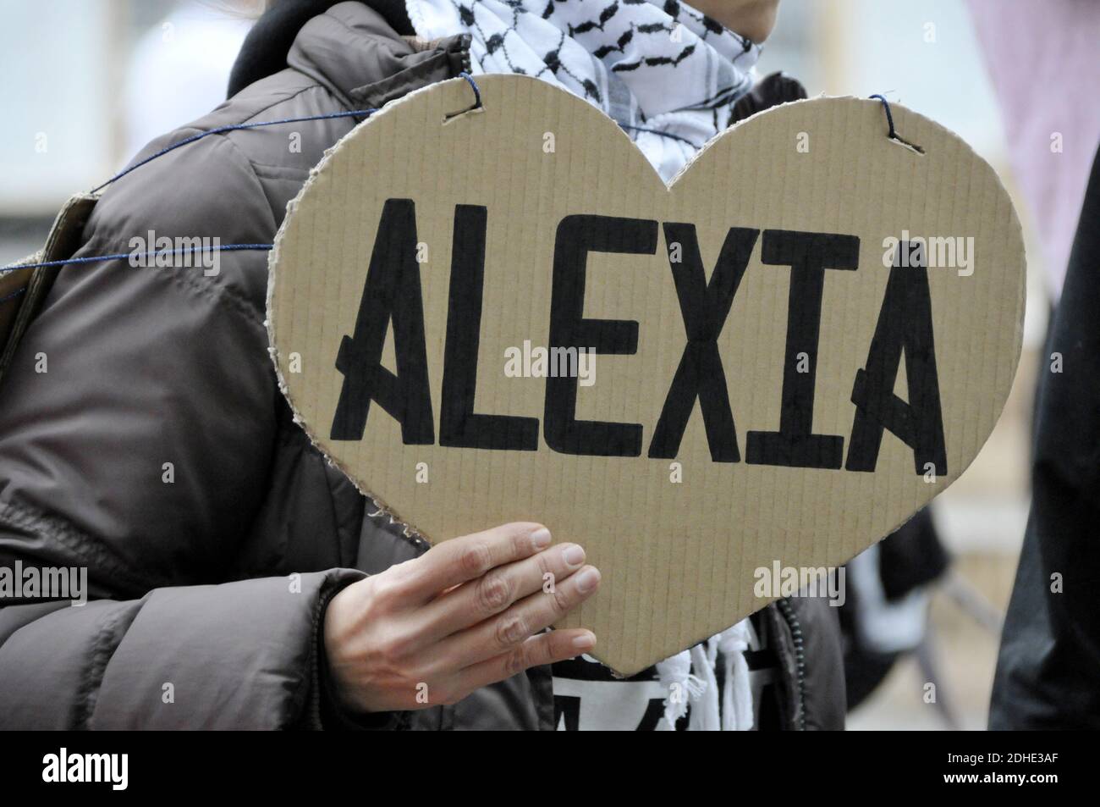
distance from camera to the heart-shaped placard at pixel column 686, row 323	106.2 centimetres
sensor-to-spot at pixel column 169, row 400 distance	108.9 centimetres
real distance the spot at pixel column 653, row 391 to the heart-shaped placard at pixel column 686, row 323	4.3 centimetres
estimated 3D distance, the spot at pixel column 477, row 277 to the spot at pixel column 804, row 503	23.0 centimetres
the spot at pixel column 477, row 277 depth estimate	103.0 centimetres
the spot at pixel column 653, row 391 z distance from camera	105.7 centimetres
